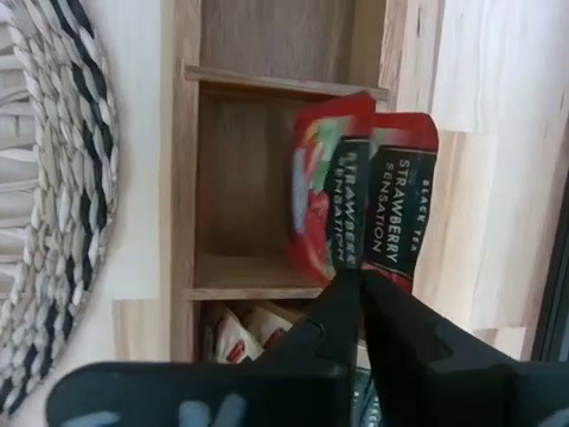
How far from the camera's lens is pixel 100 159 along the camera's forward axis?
17.1cm

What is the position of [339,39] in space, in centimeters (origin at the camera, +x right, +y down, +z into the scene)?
(2.5, -7.9, 17.3)

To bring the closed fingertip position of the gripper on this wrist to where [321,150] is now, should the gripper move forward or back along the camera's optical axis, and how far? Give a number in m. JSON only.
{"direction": "forward", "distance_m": 0.021}

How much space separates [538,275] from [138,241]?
23.0 cm

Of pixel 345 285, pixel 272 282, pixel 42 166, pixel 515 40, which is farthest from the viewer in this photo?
pixel 515 40

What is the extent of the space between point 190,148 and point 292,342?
86 millimetres

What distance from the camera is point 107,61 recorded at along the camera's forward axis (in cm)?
16.7

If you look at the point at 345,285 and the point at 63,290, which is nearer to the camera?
the point at 345,285

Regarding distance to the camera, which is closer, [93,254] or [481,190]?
[93,254]

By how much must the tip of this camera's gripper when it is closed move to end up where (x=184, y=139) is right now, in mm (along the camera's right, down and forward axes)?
(-54, -44, 24)

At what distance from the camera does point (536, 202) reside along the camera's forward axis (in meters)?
0.213

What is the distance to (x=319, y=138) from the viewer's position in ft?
0.427

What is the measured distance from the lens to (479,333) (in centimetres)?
22.5

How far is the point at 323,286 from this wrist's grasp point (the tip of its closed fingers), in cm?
3.2

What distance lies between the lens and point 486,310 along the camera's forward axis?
222 millimetres

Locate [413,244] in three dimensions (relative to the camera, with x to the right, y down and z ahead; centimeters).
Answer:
(4.0, 1.0, 11.5)

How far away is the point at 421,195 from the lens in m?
0.113

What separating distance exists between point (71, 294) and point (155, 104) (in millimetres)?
92

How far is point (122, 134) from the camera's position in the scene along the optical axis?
0.173 meters

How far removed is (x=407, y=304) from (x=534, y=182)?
181 millimetres

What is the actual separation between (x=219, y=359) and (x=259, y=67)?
122mm

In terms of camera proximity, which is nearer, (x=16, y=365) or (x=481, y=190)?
(x=16, y=365)

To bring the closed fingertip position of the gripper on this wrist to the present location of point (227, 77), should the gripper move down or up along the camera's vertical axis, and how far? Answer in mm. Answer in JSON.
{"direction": "up", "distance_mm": 66}

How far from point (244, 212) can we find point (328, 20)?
0.311 feet

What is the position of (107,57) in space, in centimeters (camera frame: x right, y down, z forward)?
(-7.3, -6.5, 16.7)

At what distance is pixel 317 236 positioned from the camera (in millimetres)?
134

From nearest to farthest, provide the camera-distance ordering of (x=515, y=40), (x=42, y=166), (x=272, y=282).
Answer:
1. (x=272, y=282)
2. (x=42, y=166)
3. (x=515, y=40)
